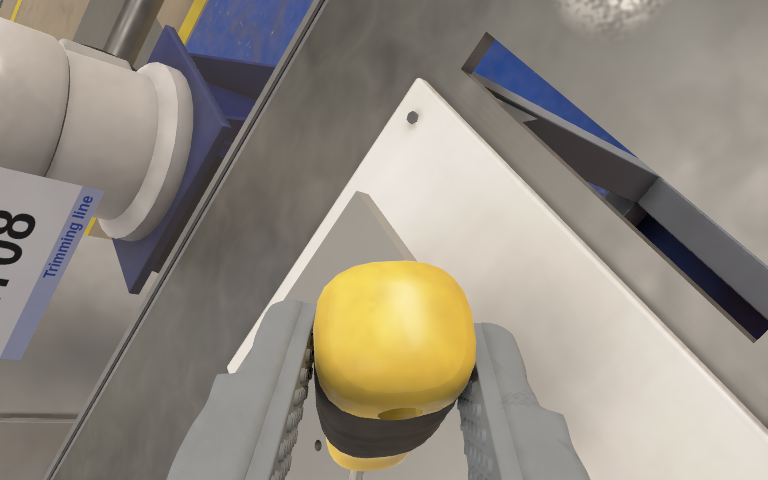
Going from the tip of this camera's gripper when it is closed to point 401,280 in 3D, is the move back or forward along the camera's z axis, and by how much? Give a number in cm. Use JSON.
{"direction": "back", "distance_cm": 2.8}

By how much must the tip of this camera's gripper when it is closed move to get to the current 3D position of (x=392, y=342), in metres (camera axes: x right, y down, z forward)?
(0.001, -0.005, -0.034)

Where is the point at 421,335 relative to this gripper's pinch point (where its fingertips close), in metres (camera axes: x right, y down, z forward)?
(0.006, -0.007, -0.033)

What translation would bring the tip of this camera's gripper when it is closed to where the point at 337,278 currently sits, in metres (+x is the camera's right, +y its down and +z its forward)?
(-0.010, -0.017, -0.024)

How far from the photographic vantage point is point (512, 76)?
1.340 metres

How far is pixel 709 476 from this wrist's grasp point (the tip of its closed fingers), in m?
0.345

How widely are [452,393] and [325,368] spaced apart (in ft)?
0.080

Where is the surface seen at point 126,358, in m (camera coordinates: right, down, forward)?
(-0.377, 0.174, 1.054)

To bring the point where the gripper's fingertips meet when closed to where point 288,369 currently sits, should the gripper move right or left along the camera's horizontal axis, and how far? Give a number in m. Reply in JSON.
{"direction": "left", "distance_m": 0.018}

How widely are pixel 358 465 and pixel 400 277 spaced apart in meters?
0.091

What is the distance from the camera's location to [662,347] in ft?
1.520

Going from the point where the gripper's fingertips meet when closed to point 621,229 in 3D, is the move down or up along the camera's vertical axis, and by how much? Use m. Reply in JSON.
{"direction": "up", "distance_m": 0.032}

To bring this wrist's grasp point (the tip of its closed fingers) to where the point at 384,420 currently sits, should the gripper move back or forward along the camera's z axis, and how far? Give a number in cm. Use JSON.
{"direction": "back", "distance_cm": 2.3}

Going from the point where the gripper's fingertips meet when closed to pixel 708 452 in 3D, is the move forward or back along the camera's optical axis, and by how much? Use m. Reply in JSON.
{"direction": "forward", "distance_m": 0.265}

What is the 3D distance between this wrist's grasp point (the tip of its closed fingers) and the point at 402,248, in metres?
0.319

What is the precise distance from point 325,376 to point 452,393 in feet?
0.080

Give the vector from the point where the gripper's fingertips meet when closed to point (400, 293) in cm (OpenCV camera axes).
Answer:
(0.2, -1.4, -3.0)

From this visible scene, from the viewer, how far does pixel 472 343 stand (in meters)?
0.139

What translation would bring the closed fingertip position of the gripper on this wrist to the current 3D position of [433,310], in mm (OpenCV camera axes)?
(8, -11, -30)

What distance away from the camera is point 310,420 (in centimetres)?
51.3
